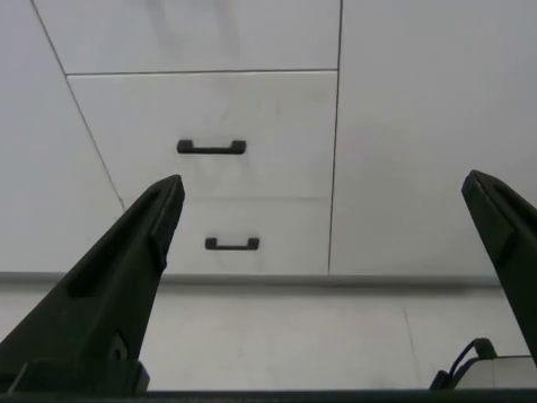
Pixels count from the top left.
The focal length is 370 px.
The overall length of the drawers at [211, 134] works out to 14.3 inches.
